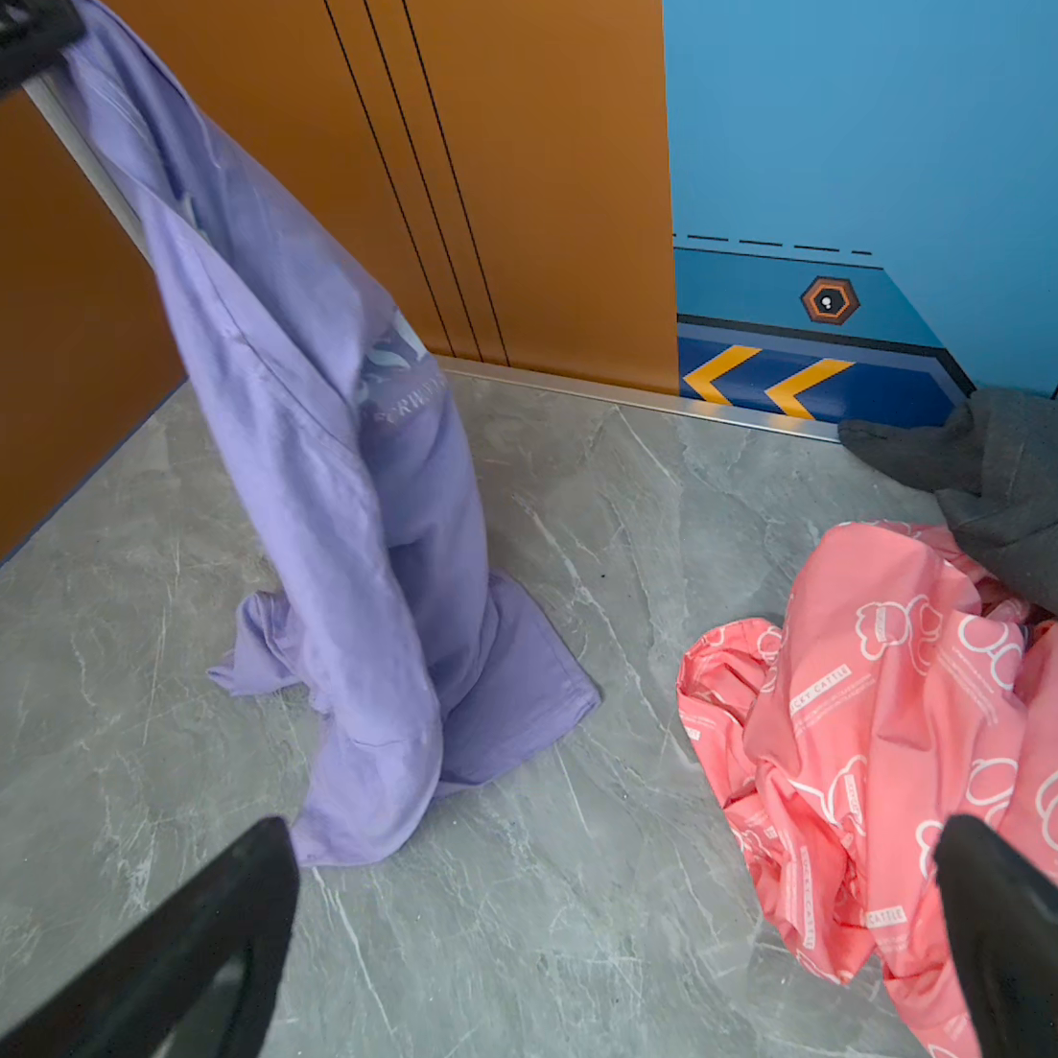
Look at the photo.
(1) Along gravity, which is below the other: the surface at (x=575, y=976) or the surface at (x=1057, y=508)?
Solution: surface at (x=575, y=976)
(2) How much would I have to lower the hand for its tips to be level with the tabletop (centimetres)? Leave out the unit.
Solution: 34.9
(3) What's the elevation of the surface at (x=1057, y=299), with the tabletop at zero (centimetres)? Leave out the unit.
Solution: 13.0
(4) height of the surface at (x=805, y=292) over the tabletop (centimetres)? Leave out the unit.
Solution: 11.2
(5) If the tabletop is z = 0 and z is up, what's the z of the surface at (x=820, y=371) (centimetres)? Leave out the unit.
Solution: 3.4
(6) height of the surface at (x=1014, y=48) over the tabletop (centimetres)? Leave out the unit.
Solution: 28.6
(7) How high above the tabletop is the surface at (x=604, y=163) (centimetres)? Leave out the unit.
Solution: 20.7
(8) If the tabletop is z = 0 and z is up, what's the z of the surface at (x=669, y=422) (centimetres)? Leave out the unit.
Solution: 0.0
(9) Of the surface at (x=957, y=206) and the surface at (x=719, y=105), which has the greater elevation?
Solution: surface at (x=719, y=105)
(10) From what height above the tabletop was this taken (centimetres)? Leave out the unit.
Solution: 45.3
